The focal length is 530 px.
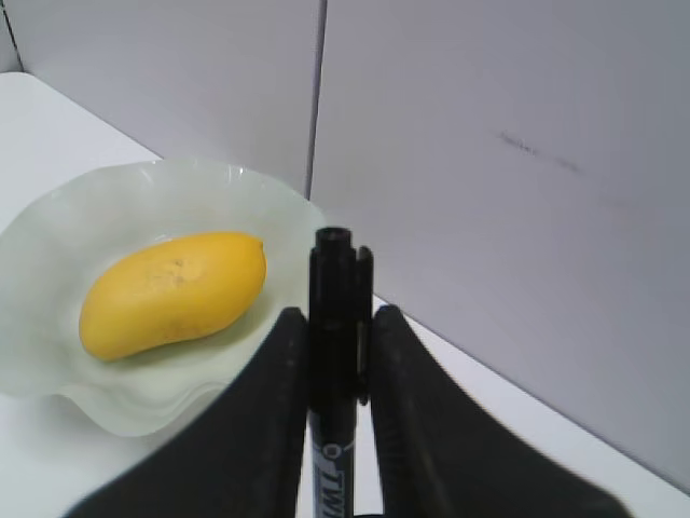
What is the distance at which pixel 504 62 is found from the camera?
0.24 metres

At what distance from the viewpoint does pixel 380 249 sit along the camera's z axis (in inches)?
14.07

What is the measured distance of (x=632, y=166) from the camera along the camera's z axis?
0.759 feet

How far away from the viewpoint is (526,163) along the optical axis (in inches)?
10.27

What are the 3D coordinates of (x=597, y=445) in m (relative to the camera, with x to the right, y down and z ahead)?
(0.145, 0.120, 0.310)

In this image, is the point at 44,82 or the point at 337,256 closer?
the point at 337,256

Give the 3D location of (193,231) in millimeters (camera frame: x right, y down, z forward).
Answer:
(-115, -6, 395)

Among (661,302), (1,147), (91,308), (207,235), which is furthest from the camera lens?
(1,147)

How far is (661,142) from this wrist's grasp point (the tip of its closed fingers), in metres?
0.18

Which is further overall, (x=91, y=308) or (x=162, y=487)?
(x=91, y=308)

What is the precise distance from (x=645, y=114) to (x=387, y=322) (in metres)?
0.17

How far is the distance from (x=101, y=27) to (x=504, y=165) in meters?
0.35

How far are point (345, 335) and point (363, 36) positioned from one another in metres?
0.22

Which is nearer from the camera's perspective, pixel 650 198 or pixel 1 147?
pixel 650 198

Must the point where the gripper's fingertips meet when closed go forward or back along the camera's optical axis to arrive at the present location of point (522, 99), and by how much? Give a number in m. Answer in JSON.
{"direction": "forward", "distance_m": 0.127}

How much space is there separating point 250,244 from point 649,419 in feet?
0.80

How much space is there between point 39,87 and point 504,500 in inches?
24.02

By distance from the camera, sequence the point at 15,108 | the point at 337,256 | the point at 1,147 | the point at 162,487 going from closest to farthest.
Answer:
the point at 162,487 < the point at 337,256 < the point at 1,147 < the point at 15,108

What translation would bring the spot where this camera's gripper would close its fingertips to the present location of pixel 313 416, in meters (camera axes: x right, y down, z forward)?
(-0.006, 0.014, -0.004)

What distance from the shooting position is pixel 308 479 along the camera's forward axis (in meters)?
0.28

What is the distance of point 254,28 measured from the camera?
33.0 cm

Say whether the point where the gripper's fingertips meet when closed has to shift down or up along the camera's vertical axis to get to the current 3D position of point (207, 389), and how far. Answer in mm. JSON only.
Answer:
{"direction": "down", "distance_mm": 48}

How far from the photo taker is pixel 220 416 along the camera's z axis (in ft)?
0.26

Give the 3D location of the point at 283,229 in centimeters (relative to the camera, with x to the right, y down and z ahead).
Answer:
(-4.6, -0.7, 37.9)

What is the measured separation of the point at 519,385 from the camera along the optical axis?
0.34 m

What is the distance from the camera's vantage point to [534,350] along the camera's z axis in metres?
0.31

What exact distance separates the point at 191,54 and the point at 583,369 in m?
0.33
